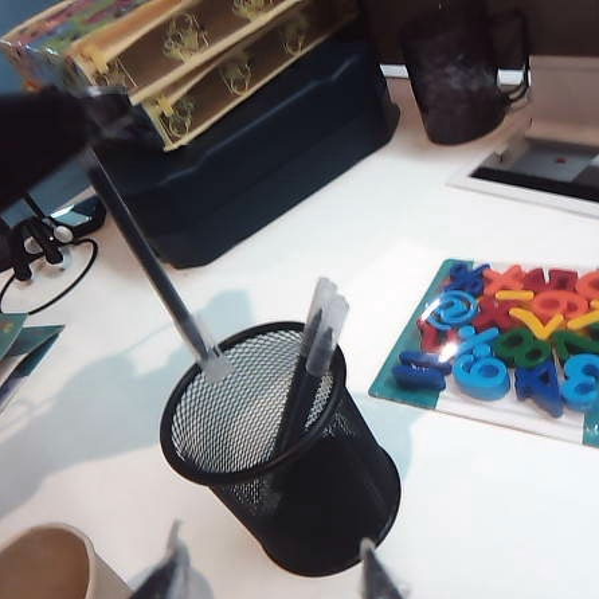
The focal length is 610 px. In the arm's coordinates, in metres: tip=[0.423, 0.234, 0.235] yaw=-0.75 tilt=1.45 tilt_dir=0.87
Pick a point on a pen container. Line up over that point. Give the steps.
Pen container: pixel (282, 462)
Going straight down, the gripper lands: below the image
Gap right in the image ≈ -0.047 m
Gap up in the image ≈ 0.101 m
Image right, in the arm's axes = (cos(yaw), sin(yaw)) = (cos(-0.75), sin(-0.75)) = (0.732, -0.682)
Image up, in the arm's axes = (-sin(yaw), cos(yaw)) = (0.682, 0.732)
Move = gap right * image right + gap up * image up = -0.047 * (0.732, -0.682) + 0.101 * (0.682, 0.732) = (0.034, 0.106) m
New position = tip + move = (0.423, 0.234) + (0.034, 0.106) = (0.457, 0.340) m
Length of the move = sqrt(0.034^2 + 0.106^2) = 0.111 m
Lined up to begin with (within 0.02 m)? 0.111 >= 0.02, so no
